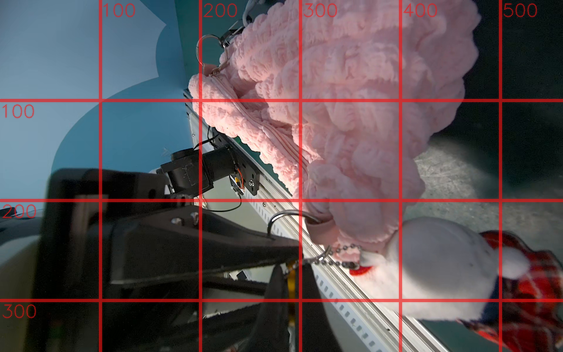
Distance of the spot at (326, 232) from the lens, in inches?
3.7
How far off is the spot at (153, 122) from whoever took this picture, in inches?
25.9
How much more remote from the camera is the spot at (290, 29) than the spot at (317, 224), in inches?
1.0
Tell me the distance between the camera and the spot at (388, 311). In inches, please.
9.7
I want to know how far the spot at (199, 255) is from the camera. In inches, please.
3.6
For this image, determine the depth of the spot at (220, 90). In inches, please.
8.4
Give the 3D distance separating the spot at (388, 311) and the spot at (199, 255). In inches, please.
10.4
